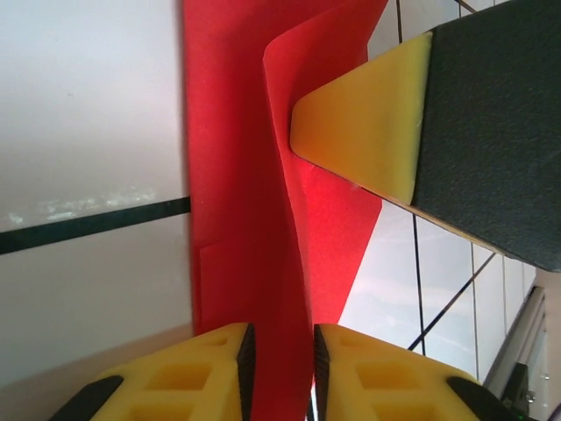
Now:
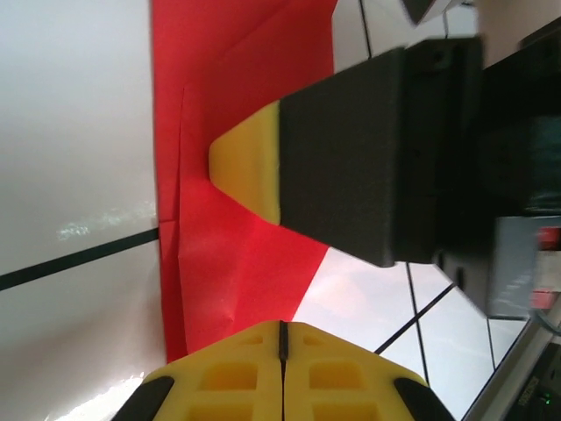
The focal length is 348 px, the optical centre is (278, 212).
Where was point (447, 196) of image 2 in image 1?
out of view
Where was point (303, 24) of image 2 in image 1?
out of view
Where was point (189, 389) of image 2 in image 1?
on the gripper
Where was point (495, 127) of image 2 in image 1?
out of view
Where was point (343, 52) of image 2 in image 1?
[378, 29]
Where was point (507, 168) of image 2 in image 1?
out of view
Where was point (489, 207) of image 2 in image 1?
out of view
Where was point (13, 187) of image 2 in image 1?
out of view
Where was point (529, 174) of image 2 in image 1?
out of view
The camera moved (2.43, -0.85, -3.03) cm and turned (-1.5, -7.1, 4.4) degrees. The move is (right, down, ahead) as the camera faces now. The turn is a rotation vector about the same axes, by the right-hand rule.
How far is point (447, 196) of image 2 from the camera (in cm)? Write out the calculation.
Match in image 1: out of view, so can't triangulate
Estimated depth ≈ 9.6 cm
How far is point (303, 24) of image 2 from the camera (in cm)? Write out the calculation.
Match in image 1: out of view, so can't triangulate
Estimated depth ≈ 16.0 cm
